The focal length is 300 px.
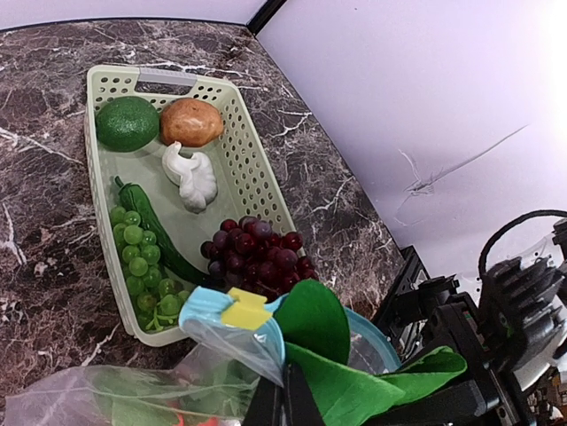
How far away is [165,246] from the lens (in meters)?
0.31

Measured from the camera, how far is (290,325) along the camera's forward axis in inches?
5.04

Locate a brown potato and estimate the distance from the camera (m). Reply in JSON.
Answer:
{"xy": [190, 122], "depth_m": 0.361}

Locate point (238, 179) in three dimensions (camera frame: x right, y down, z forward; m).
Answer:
(-0.050, -0.046, 0.409)

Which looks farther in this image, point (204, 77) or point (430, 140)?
point (430, 140)

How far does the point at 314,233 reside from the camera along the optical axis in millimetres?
503

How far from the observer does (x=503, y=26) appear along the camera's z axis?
1.331 feet

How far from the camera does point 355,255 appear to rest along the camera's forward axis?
0.55m

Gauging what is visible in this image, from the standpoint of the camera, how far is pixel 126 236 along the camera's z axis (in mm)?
259

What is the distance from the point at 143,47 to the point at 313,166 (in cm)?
38.8

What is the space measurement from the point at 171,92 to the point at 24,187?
21.8 centimetres

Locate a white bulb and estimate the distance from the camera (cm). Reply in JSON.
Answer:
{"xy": [195, 182], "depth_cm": 36.4}

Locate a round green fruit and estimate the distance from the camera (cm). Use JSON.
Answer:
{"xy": [128, 122], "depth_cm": 29.8}

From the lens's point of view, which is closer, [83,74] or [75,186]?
[75,186]

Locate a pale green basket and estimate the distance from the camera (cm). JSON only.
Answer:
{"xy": [99, 177], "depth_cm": 23.2}

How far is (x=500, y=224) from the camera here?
55.7 centimetres

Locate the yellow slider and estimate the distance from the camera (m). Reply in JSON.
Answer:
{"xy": [244, 311], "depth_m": 0.096}

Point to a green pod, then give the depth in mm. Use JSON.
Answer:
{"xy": [142, 209], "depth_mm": 302}

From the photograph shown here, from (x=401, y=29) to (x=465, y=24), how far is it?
145 millimetres

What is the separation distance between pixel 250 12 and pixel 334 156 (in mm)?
450

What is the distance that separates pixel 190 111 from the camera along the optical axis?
0.36 meters

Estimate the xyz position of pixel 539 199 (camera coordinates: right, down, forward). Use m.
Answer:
(0.570, -0.032, 0.482)
